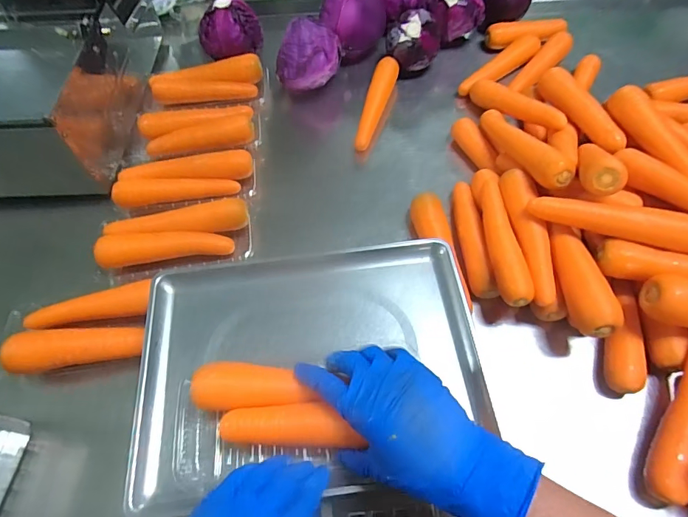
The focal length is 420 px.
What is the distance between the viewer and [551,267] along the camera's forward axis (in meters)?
0.54

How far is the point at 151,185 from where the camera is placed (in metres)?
0.68

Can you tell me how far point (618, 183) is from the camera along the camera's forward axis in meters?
0.51

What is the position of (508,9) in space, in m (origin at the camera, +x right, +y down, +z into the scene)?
(0.355, -0.534, 0.912)

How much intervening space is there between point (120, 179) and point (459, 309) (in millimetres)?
552

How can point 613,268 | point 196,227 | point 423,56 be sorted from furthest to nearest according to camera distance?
point 423,56 > point 196,227 > point 613,268

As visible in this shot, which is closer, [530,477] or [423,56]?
[530,477]

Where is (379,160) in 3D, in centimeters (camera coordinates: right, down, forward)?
(6.4, -17.4, 75.3)

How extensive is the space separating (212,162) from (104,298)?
26.6cm

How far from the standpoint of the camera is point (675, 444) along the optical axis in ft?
1.48

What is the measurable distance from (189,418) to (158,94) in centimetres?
66.3

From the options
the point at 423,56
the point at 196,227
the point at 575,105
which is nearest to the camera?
the point at 196,227

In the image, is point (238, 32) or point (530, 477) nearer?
point (530, 477)

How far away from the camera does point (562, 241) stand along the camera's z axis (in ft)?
1.81

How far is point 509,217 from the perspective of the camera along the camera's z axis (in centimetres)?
58.3

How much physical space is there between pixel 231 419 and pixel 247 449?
0.05 metres

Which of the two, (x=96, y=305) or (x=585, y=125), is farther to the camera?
(x=585, y=125)

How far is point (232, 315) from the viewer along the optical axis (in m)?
0.47

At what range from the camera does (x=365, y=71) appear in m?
0.93

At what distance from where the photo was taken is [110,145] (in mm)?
766

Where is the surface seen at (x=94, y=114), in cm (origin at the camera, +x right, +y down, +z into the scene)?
(-39.8, -22.9, 67.6)

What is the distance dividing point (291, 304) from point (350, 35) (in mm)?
650

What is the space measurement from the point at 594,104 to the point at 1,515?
0.98m
